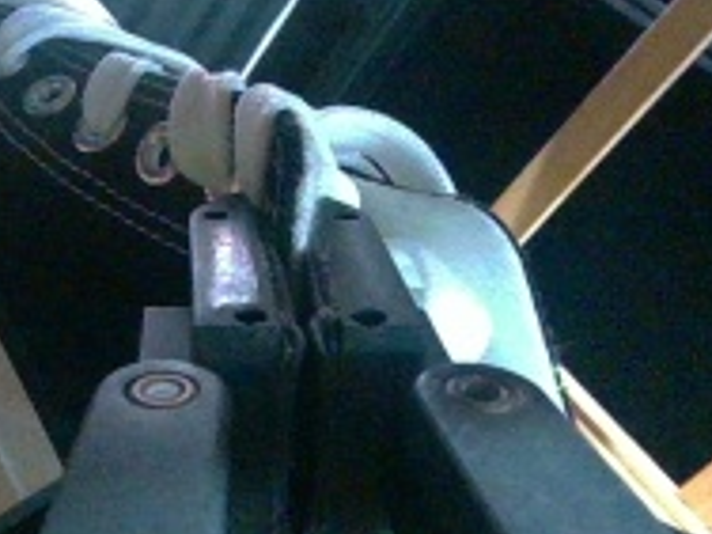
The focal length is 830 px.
Q: Estimate how far from the lens the point at (213, 331) is. Measure in inches. Leave out the unit.
A: 3.2
Q: How far off is the point at (323, 456) from the point at (213, 331)? Measure in inches. Leave out the unit.
A: 0.7
Q: What's the depth of the point at (623, 66) in this frame? Measure in inches. Leave out the unit.
A: 14.7
Q: Compute the norm of the vector from the point at (494, 475) to the point at (623, 66). Measure in inches. Leave out the unit.
A: 13.3
Q: checking depth order, the point at (706, 134) or the point at (486, 426) nearer the camera?
A: point at (486, 426)
